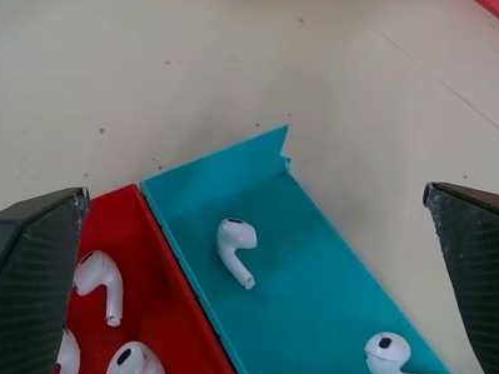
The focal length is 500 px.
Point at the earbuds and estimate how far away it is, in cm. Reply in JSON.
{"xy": [229, 244], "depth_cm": 20.6}
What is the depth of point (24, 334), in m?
0.071
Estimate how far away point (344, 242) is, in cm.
22.5
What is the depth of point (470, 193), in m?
0.093
